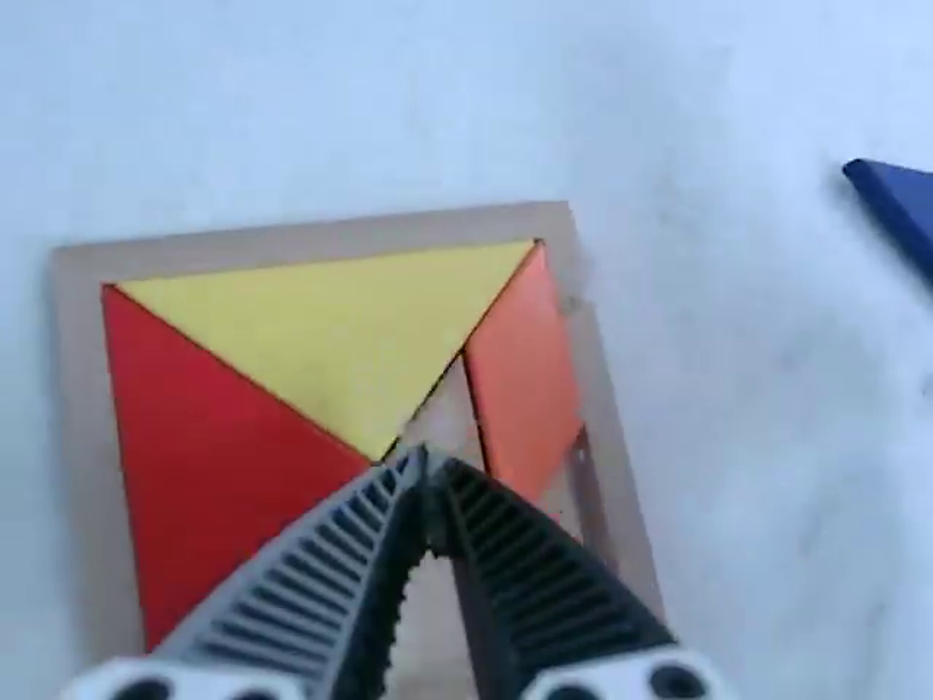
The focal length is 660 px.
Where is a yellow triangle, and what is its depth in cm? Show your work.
Location: (328, 328)
Edge pixels: (324, 262), (343, 440)
Size in pixels = sqrt((343 - 324)**2 + (440 - 262)**2) = 179 px
True size ~ 4.0 cm
Distance from the camera = focal length * true size / size in pixels = 660 * 4.0 / 179 = 14.7 cm
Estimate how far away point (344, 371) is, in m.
0.14
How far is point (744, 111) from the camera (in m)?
0.19
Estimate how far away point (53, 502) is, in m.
0.14
